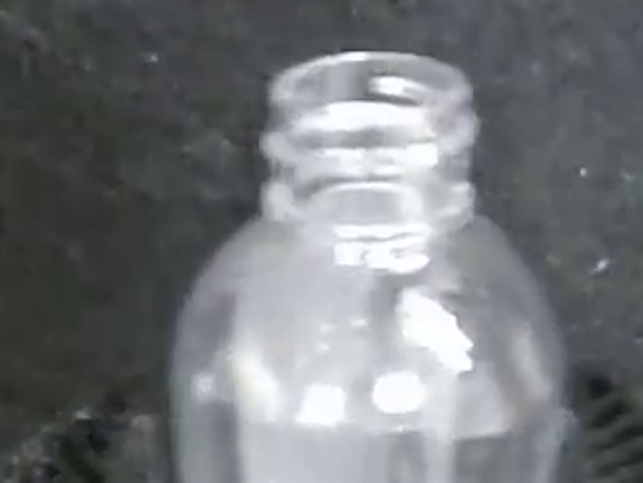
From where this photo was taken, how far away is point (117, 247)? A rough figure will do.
12 cm.
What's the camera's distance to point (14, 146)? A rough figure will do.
12 cm.
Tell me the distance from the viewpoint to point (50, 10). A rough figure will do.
11 cm.
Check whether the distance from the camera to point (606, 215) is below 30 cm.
Yep.
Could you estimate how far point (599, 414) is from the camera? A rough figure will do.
11 cm.
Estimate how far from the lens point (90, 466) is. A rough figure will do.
11 cm.
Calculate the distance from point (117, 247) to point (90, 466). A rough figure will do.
3 cm.
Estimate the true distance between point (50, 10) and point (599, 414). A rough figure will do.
8 cm.
